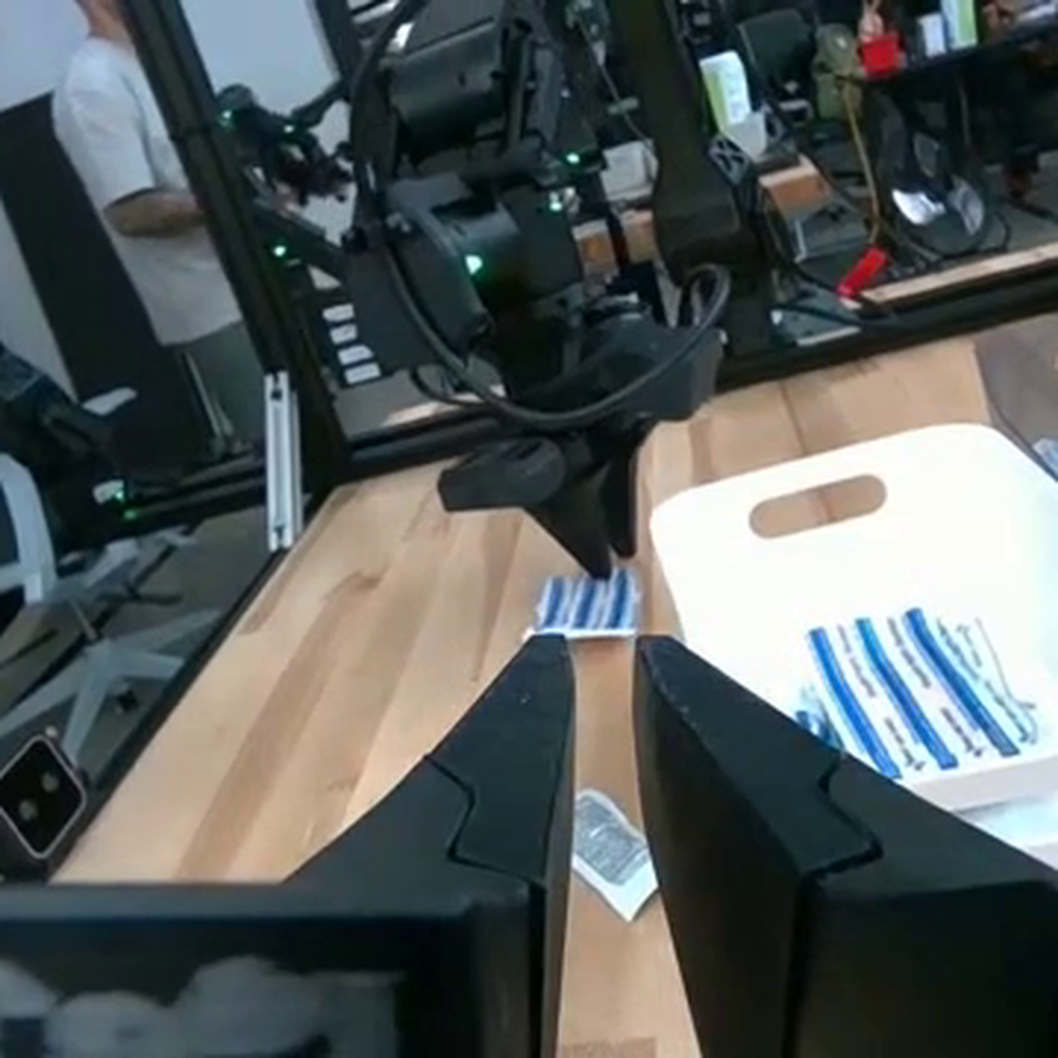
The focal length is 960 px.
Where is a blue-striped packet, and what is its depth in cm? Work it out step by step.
Pixel: (583, 606)
Edge pixels: (537, 608), (640, 601)
Size in pixels = √((640 - 537)² + (608 - 601)²) = 103 px
Actual size ≈ 5.6 cm
Depth = focal length · actual size / size in pixels = 960 · 5.6 / 103 = 52.2 cm
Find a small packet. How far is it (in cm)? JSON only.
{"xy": [609, 841], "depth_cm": 34.3}
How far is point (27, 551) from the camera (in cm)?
200.4
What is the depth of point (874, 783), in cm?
7.2
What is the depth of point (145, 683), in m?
2.412
